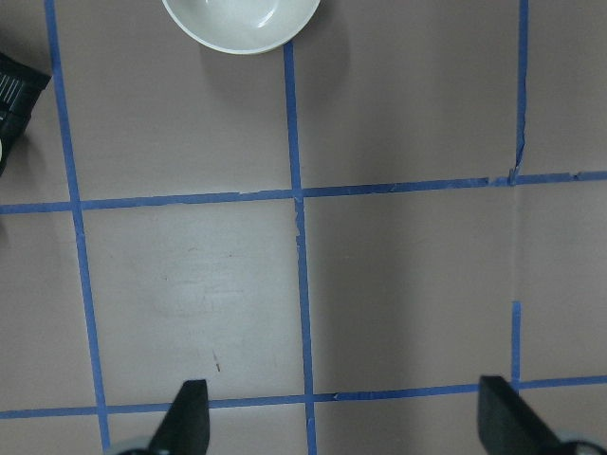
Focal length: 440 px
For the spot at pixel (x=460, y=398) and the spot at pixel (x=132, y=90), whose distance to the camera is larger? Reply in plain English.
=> That's the spot at pixel (x=460, y=398).
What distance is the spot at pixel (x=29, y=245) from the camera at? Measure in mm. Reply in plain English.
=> Its depth is about 489 millimeters.
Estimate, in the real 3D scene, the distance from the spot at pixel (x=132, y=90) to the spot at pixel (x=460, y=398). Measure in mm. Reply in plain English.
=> ~508 millimeters
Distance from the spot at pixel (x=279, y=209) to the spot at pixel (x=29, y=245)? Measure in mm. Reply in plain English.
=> I get 279 millimeters.
